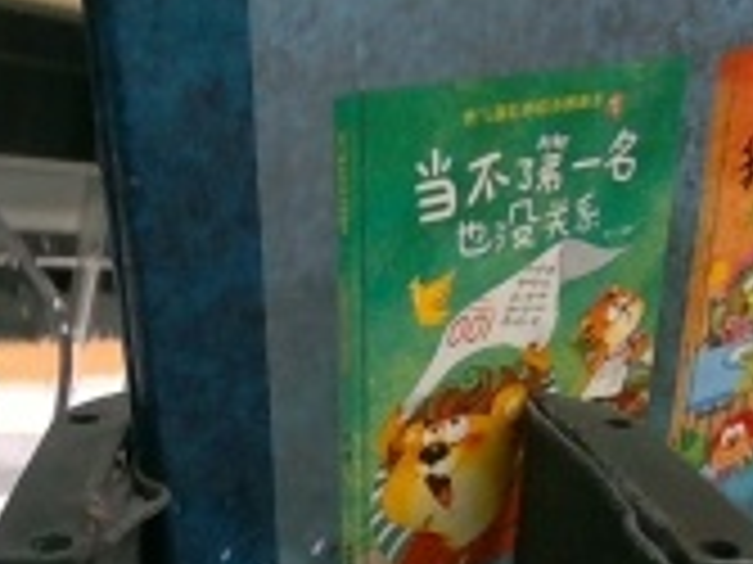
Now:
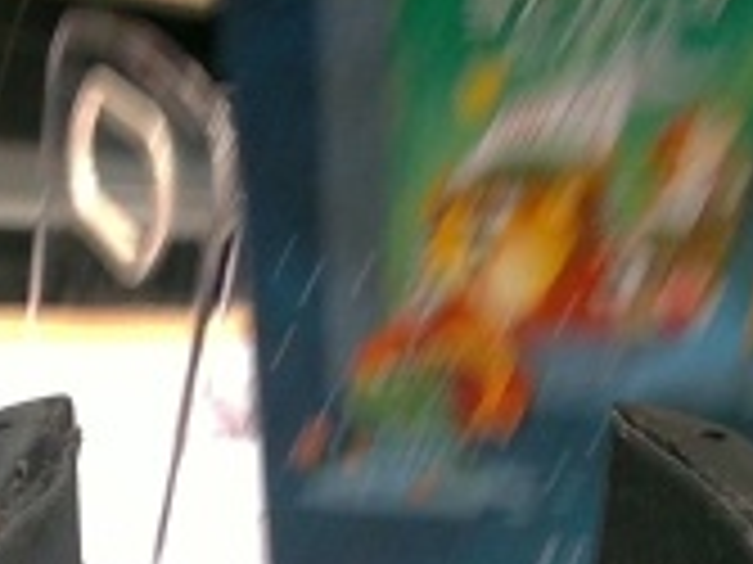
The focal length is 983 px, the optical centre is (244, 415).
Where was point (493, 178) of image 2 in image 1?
moved
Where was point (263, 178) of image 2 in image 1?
moved
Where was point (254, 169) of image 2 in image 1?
moved
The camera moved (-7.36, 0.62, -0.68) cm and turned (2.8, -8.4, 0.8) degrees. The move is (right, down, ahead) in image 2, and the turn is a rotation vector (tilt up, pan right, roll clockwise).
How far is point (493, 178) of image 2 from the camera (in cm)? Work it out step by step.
Match in image 1: it moved, so can't triangulate
Depth ≈ 15.3 cm
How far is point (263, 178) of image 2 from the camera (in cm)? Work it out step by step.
Match in image 1: it moved, so can't triangulate
Depth ≈ 15.7 cm
